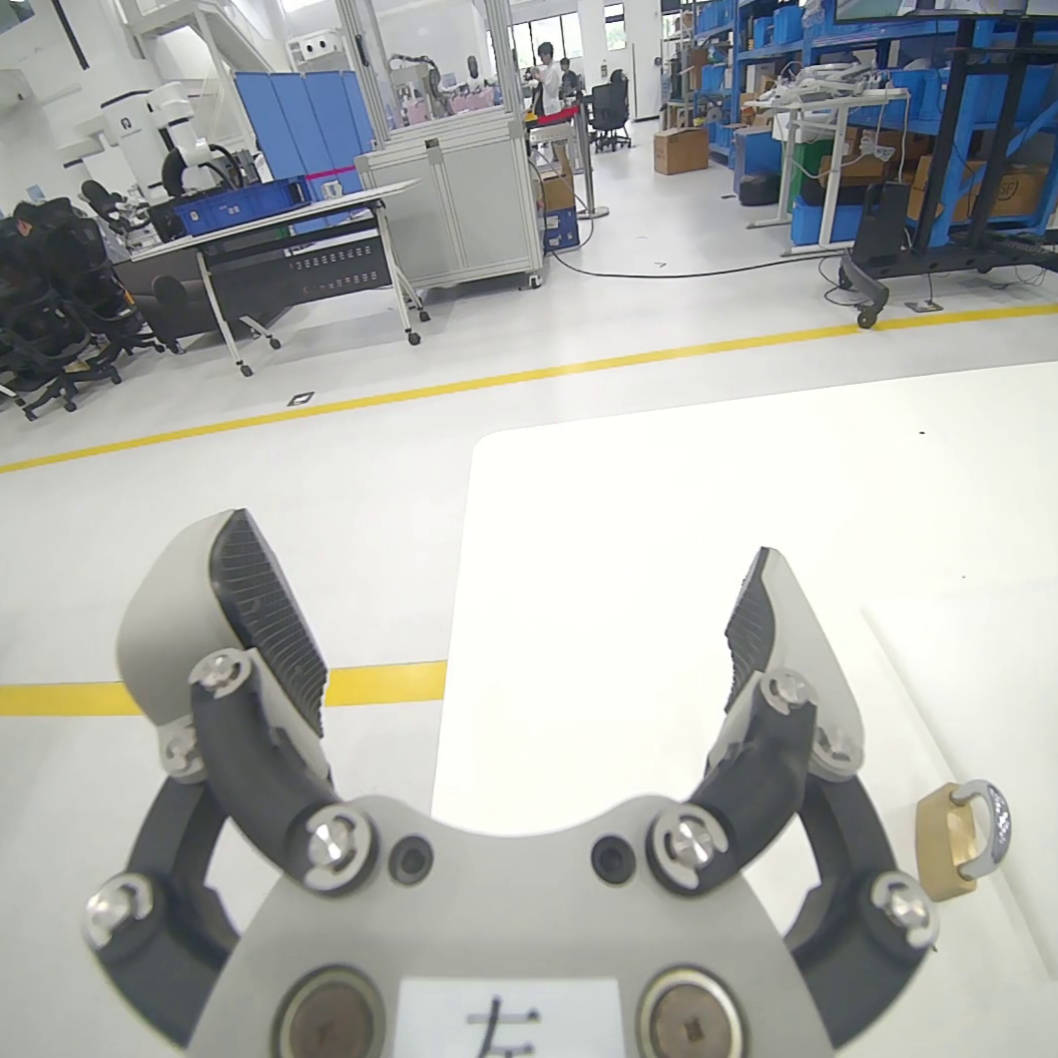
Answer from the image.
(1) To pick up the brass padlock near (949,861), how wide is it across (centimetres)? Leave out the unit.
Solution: 4.0
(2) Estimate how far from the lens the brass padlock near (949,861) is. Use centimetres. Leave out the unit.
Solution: 19.0
